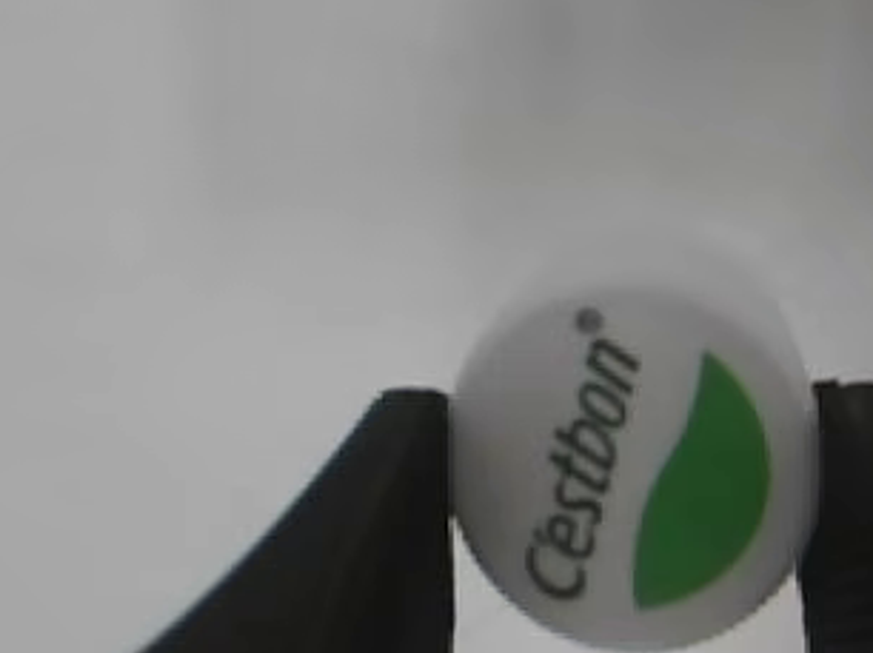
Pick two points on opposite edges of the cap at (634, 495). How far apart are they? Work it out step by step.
Actual span ≈ 2.9 cm
Edges: (628, 280), (640, 651)
Span in pixels = √((640 − 628)² + (651 − 280)²) = 371 px
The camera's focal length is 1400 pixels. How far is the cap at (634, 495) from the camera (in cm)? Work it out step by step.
Distance from the camera = focal length × actual span / span in pixels = 1400 × 2.9 / 371 = 10.9 cm
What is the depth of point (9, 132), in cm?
17.9
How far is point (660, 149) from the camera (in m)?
0.172
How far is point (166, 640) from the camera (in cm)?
8.2
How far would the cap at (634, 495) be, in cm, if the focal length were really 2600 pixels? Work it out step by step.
Distance from the camera = focal length × actual span / span in pixels = 2600 × 2.9 / 371 = 20.3 cm
